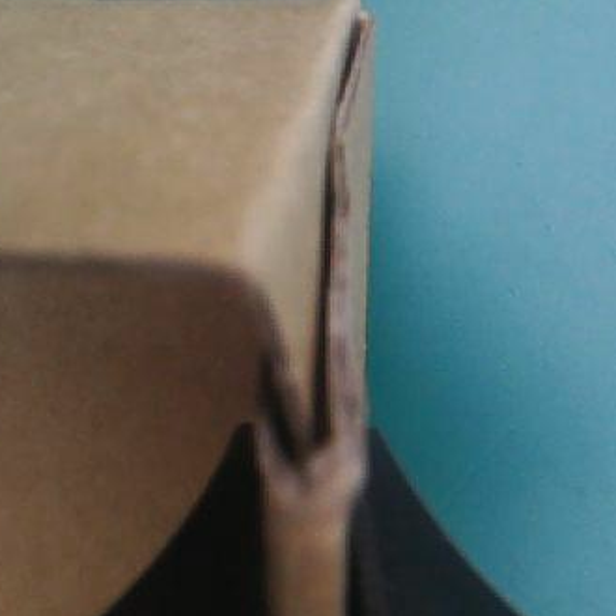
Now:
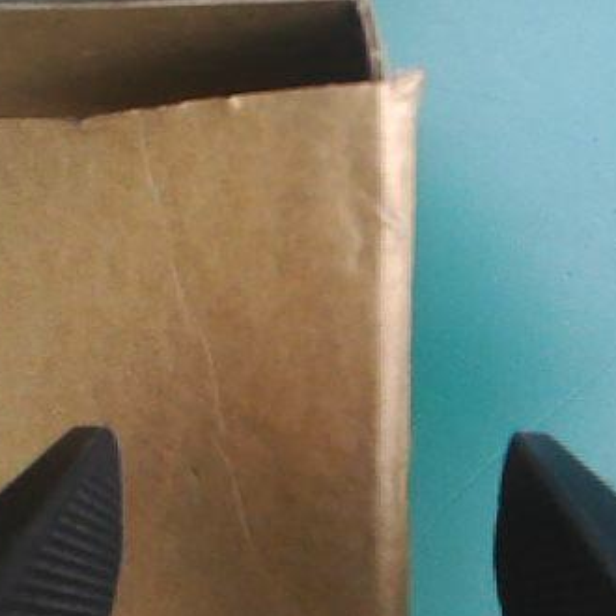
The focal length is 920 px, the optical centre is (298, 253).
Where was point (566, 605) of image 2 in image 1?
on the gripper
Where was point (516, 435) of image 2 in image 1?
on the gripper
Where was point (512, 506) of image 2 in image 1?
on the gripper
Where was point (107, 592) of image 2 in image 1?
on the gripper
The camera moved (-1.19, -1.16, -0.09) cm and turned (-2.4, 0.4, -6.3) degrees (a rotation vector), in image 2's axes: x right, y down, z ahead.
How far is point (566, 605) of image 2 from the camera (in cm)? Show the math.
Same point in image 1: it moves with the camera, so can't triangulate
Depth by eye ≈ 9.6 cm
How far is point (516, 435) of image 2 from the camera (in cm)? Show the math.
Same point in image 1: it moves with the camera, so can't triangulate
Depth by eye ≈ 11.8 cm
